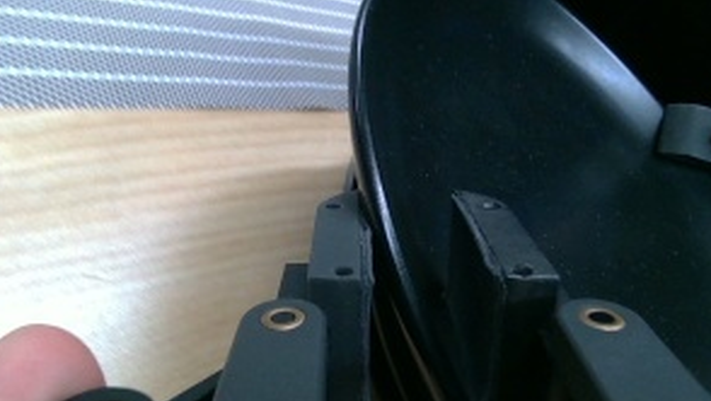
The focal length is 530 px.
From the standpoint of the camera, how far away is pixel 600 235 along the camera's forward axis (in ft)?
0.648

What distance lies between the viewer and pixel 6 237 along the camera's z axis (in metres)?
0.133

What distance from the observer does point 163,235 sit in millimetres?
157

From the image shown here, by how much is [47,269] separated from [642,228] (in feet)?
0.680

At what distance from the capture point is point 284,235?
183mm

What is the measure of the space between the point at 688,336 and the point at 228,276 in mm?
167

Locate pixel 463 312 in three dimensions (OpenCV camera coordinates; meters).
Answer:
(0.019, 0.020, 0.091)

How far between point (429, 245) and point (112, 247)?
3.50 inches

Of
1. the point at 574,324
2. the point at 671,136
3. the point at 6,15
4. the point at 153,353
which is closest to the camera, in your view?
the point at 574,324

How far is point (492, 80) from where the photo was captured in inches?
7.33

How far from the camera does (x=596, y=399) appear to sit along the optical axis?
5.6 cm

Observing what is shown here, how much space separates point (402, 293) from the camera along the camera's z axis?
86 millimetres

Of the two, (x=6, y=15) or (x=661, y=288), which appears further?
(x=661, y=288)

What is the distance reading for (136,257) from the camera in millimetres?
149

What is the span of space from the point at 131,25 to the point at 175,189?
70 mm

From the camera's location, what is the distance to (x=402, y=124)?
14.1 cm

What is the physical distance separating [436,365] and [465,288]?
0.015m

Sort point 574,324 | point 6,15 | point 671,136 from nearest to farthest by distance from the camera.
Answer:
point 574,324, point 6,15, point 671,136

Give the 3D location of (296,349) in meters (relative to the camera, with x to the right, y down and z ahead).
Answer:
(-0.007, 0.018, 0.064)

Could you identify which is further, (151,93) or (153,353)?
(151,93)

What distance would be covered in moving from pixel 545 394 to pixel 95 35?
17.9 centimetres

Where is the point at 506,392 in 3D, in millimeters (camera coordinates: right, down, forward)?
(23, 29, 77)

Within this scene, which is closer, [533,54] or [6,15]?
[6,15]
